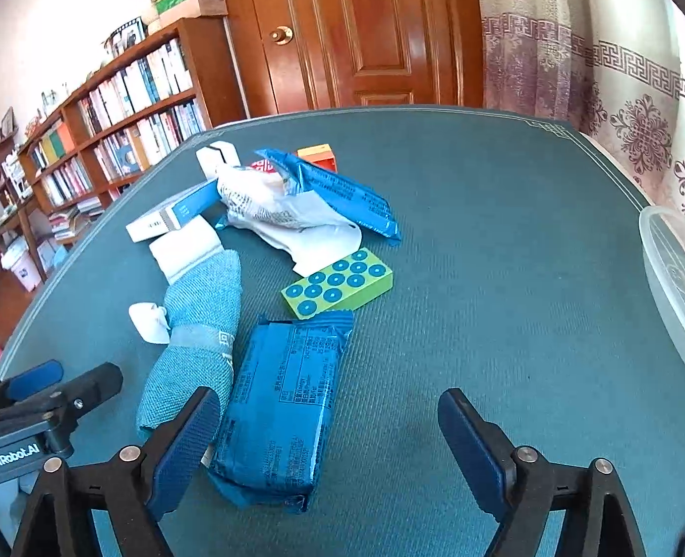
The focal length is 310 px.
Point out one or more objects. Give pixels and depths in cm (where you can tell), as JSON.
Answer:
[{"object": "long blue packet", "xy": [342, 198], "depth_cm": 18.2}, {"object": "teal cloth", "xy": [201, 337], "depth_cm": 13.4}, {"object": "green dotted box", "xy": [340, 282], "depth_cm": 17.3}, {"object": "orange box", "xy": [320, 155], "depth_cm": 26.6}, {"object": "clear plastic bowl", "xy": [684, 292]}]

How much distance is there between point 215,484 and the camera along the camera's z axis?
0.320ft

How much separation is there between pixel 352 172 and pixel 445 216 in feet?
0.38

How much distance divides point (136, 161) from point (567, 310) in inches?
57.06

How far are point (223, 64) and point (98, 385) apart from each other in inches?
43.51

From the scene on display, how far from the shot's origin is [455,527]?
86 mm

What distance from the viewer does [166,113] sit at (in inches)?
34.69

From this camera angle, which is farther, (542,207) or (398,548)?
(542,207)

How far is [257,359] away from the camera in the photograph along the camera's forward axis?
13.3 centimetres

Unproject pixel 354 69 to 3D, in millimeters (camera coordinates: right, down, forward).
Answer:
(48, -690, 836)

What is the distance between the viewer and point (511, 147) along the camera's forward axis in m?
0.32

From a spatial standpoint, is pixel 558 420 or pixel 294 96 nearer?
pixel 558 420

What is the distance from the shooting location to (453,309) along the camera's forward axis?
0.544ft

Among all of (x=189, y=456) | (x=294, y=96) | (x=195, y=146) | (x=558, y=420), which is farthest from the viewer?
(x=294, y=96)

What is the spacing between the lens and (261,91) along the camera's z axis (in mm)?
939

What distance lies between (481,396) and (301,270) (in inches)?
5.08

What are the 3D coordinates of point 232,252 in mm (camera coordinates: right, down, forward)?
(-64, -16, 170)

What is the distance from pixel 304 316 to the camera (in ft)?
0.52
